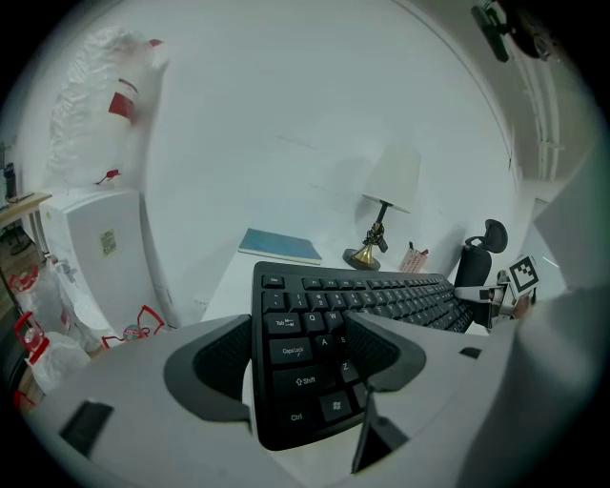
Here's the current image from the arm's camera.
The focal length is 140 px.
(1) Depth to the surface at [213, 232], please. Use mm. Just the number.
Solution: 428
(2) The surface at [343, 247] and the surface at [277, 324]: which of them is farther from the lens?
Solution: surface at [343, 247]
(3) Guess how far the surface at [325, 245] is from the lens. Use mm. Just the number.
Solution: 516
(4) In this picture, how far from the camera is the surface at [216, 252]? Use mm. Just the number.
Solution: 454
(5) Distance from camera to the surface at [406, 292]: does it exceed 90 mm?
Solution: Yes.
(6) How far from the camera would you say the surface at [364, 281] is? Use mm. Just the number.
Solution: 145
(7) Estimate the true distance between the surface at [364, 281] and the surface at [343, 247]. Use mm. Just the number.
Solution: 398
